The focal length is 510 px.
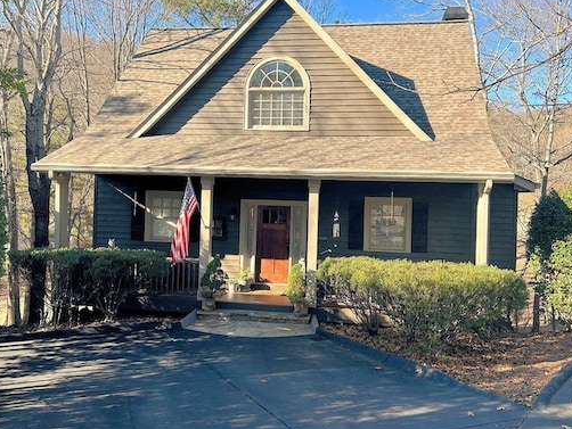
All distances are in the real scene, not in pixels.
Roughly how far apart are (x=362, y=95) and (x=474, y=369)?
6.46m

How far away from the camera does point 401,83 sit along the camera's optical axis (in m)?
12.7

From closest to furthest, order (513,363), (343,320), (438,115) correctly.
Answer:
(513,363) → (343,320) → (438,115)

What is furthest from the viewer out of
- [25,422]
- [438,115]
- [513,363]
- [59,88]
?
[59,88]

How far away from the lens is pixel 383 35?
14335 mm

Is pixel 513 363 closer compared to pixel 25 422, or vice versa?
pixel 25 422

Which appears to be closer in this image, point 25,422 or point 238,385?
point 25,422

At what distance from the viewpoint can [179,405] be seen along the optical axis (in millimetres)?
5498

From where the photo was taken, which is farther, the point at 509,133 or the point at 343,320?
the point at 509,133

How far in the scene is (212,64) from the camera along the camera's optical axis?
11.5m

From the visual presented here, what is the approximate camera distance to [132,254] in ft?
32.4

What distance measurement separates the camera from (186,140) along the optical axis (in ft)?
37.9

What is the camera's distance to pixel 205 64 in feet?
37.6

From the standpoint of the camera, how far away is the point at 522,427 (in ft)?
15.9

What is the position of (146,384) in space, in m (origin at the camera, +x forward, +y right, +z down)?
(6.23, -1.69, 2.05)

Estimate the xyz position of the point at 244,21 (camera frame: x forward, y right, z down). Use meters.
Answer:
(11.64, -0.97, -4.50)

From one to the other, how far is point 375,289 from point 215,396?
3.08 m

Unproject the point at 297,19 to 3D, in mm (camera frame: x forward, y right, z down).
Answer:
(11543, 275, -4488)

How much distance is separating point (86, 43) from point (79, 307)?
14.3 m

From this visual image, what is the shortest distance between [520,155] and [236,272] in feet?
41.9

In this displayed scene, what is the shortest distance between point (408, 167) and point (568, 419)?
211 inches

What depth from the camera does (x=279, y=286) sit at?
11962 millimetres

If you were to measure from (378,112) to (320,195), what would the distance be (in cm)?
229
